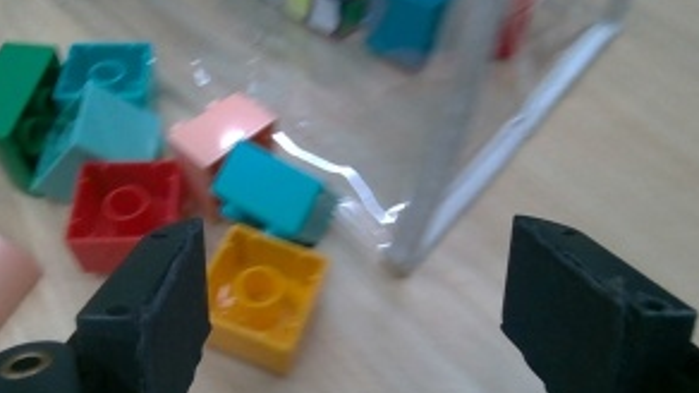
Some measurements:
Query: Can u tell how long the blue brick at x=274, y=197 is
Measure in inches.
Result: 1.5
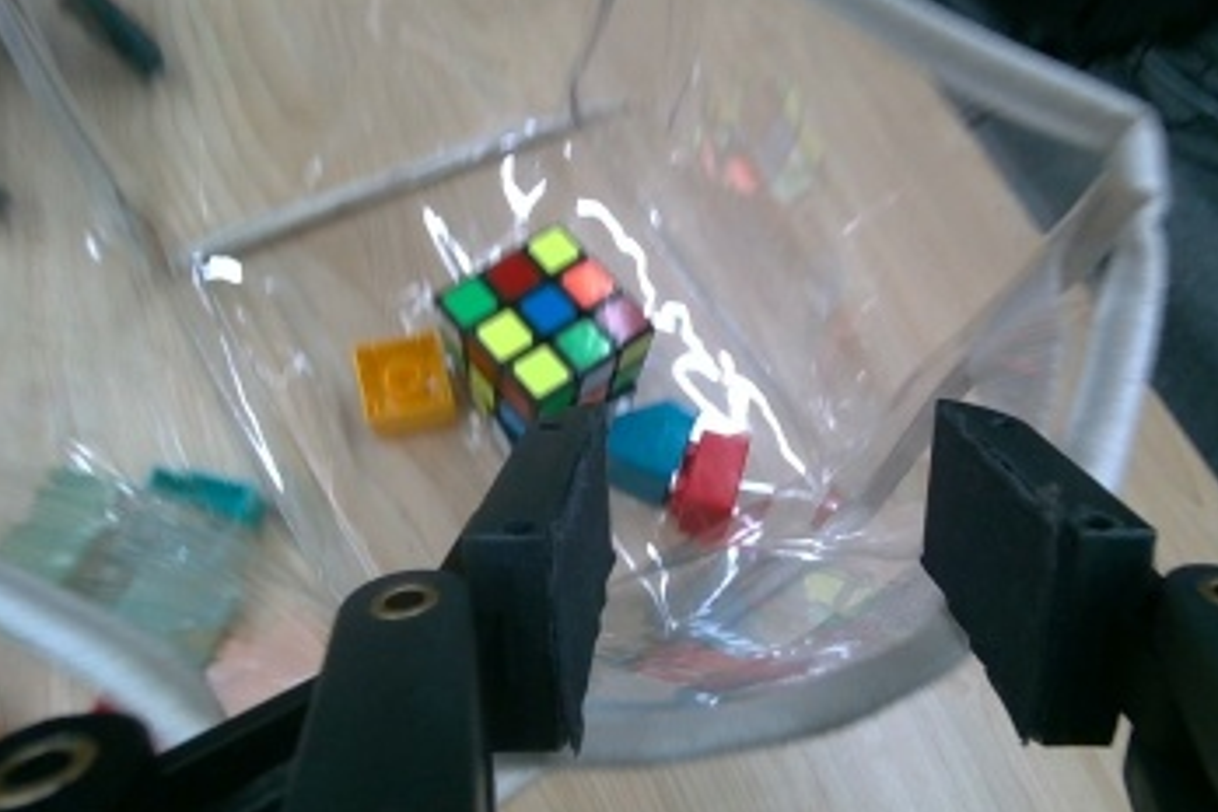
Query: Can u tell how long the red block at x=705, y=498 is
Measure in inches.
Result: 1.6
